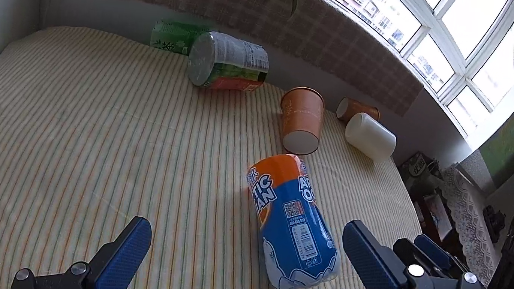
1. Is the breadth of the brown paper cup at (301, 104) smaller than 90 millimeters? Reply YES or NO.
YES
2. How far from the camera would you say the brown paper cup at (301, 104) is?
12.6 inches
